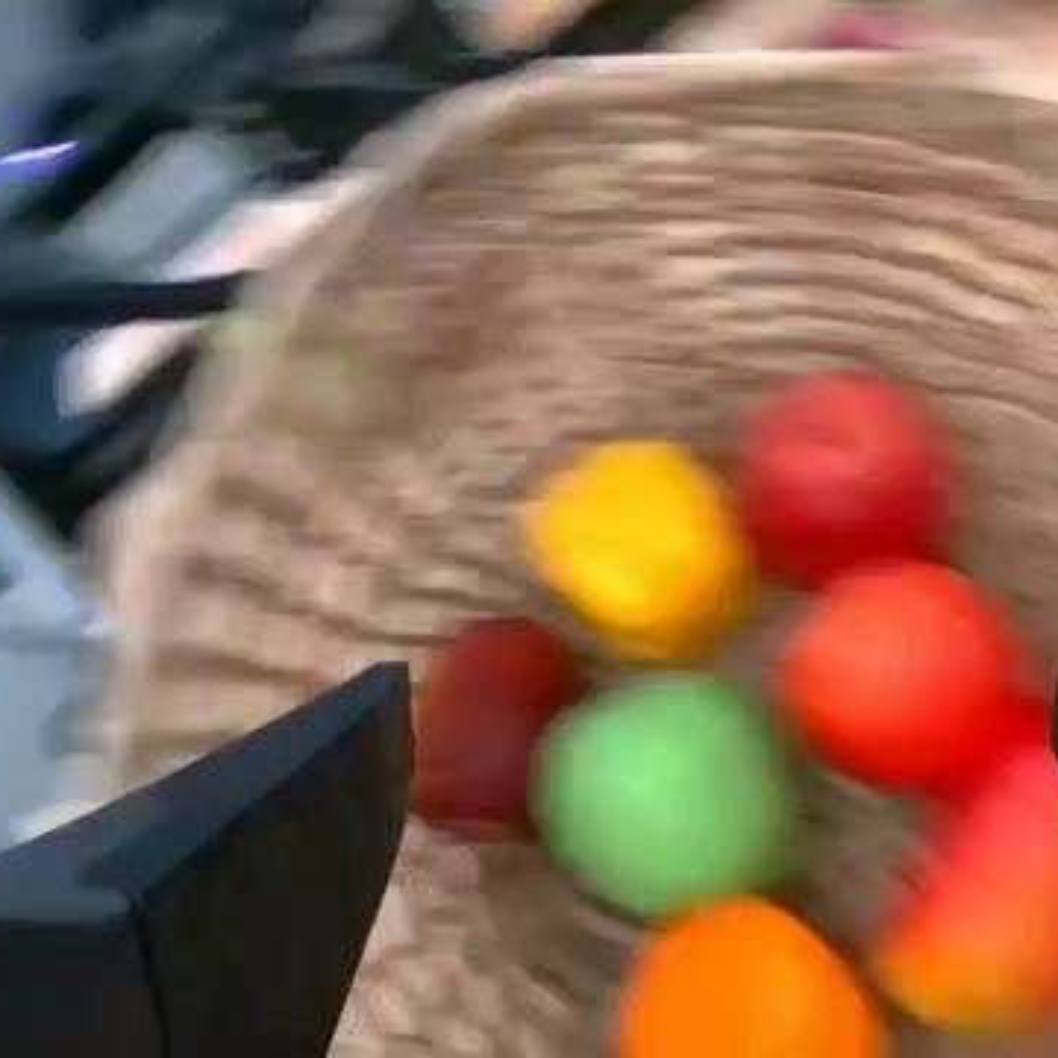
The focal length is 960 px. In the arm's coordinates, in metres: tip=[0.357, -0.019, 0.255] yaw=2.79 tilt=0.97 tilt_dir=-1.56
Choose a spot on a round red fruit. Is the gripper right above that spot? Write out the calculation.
Round red fruit: at (847, 456)
Where the gripper would land: (1016, 910)
Gap right in the picture ≈ -0.026 m
Gap up in the picture ≈ 0.140 m
Picture right, in the arm's axes = (cos(yaw), sin(yaw)) = (cos(2.79), sin(2.79)) = (-0.939, 0.344)
Picture up, in the arm's axes = (-sin(yaw), cos(yaw)) = (-0.344, -0.939)
Move = gap right × picture right + gap up × picture up = -0.026 × (-0.939, 0.344) + 0.140 × (-0.344, -0.939) = (-0.024, -0.140) m
Goal = tip + move = (0.357, -0.019) + (-0.024, -0.140) = (0.333, -0.159) m
Distance to move = √((-0.024)² + (-0.140)²) = 0.142 m
Lined up (within 0.02 m)? 0.142 ≥ 0.02, so no
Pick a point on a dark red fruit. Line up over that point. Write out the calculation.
Dark red fruit: at (501, 686)
Where the gripper would land: (1016, 910)
Gap right in the picture ≈ -0.164 m
Gap up in the picture ≈ 0.088 m
Picture right, in the arm's axes = (cos(yaw), sin(yaw)) = (cos(2.79), sin(2.79)) = (-0.939, 0.344)
Picture up, in the arm's axes = (-sin(yaw), cos(yaw)) = (-0.344, -0.939)
Move = gap right × picture right + gap up × picture up = -0.164 × (-0.939, 0.344) + 0.088 × (-0.344, -0.939) = (0.124, -0.139) m
Goal = tip + move = (0.357, -0.019) + (0.124, -0.139) = (0.481, -0.158) m
Distance to move = √(0.124² + (-0.139)²) = 0.186 m
Already lined up (within 0.02 m)? 0.186 ≥ 0.02, so no
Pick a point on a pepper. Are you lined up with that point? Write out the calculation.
Pepper: at (630, 527)
Where the gripper would land: (1016, 910)
Gap right in the picture ≈ -0.104 m
Gap up in the picture ≈ 0.131 m
Picture right, in the arm's axes = (cos(yaw), sin(yaw)) = (cos(2.79), sin(2.79)) = (-0.939, 0.344)
Picture up, in the arm's axes = (-sin(yaw), cos(yaw)) = (-0.344, -0.939)
Move = gap right × picture right + gap up × picture up = -0.104 × (-0.939, 0.344) + 0.131 × (-0.344, -0.939) = (0.053, -0.159) m
Goal = tip + move = (0.357, -0.019) + (0.053, -0.159) = (0.410, -0.178) m
Distance to move = √(0.053² + (-0.159)²) = 0.168 m
Lined up (within 0.02 m)? 0.168 ≥ 0.02, so no
